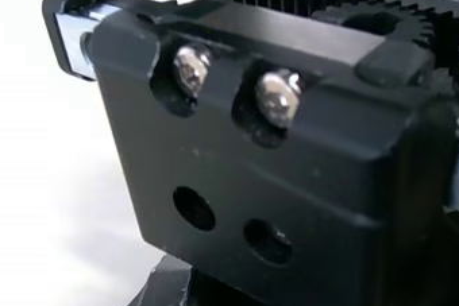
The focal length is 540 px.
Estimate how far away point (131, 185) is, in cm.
6.6
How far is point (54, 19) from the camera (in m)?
0.070
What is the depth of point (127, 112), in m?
0.061
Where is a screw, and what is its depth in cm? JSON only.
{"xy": [191, 58], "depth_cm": 5.7}
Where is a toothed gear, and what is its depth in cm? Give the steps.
Position in the image: (380, 18)
Endpoints: (333, 6), (432, 31)
Size in the image = √((432 − 333)² + (31 − 6)²) = 102 px
True size ≈ 1.4 cm
Distance = focal length × true size ÷ size in the image = 540 × 1.4 ÷ 102 = 7.4 cm
